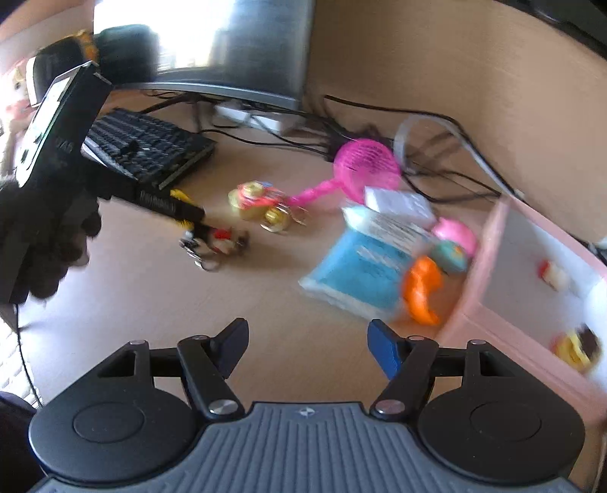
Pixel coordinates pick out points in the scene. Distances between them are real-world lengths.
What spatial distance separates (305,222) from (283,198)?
0.124 ft

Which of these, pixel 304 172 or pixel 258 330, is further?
pixel 304 172

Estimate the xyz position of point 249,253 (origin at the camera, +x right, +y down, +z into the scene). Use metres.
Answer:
(-0.054, -0.002, 0.285)

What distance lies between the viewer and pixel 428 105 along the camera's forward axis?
13.90 inches

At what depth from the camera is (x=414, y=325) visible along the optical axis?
232mm

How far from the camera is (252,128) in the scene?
49.1 centimetres

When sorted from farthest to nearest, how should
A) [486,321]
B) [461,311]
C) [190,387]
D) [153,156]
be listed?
[153,156] → [461,311] → [486,321] → [190,387]

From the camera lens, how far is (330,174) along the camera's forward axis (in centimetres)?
38.9

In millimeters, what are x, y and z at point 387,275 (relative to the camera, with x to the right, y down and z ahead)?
(67, 16, 220)

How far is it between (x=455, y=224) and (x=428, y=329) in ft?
0.420

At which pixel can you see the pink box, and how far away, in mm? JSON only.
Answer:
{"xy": [511, 330], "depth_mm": 159}

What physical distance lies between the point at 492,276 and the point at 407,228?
4.79 inches

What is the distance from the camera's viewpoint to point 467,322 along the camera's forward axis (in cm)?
18.4

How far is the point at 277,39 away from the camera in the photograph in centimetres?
28.8

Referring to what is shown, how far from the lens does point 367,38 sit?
0.338 m

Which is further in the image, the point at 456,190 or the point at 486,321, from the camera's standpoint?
the point at 456,190

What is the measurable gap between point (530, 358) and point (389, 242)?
16.0cm
